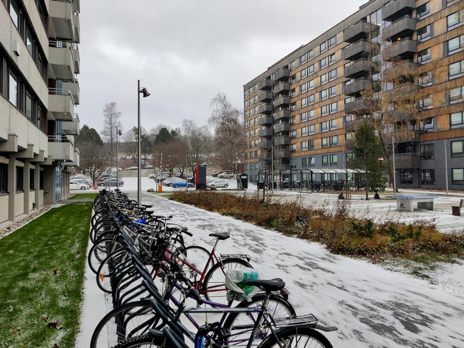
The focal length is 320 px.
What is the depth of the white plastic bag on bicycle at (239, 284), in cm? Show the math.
Edge pixels: (225, 278), (258, 278)
True size ≈ 27.7 cm
Size in the image = 258 - 225 = 33 px
Depth = focal length · true size / size in the image = 320 · 27.7 / 33 = 268.6 cm
